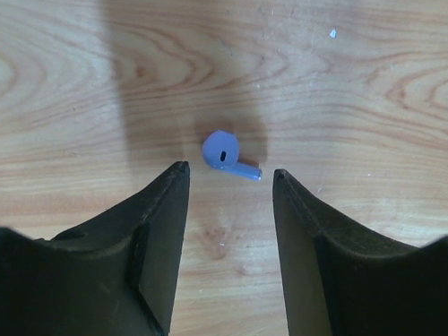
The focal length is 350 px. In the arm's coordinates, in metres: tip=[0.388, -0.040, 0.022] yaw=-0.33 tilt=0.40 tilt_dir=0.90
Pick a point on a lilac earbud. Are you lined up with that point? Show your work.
Lilac earbud: at (221, 144)
Where the gripper would land: (228, 170)
Offset right in the picture ≈ -0.002 m
Offset up in the picture ≈ 0.013 m
Picture right, in the arm's axes = (cos(yaw), sin(yaw)) = (cos(-0.33), sin(-0.33)) = (0.946, -0.324)
Picture up, in the arm's axes = (-sin(yaw), cos(yaw)) = (0.324, 0.946)
Move = offset right × picture right + offset up × picture up = -0.002 × (0.946, -0.324) + 0.013 × (0.324, 0.946) = (0.002, 0.013) m
Goal = tip + move = (0.388, -0.040) + (0.002, 0.013) = (0.390, -0.027) m
Distance to move = √(0.002² + 0.013²) = 0.013 m
Lined up (within 0.02 m)? 0.013 < 0.02, so yes
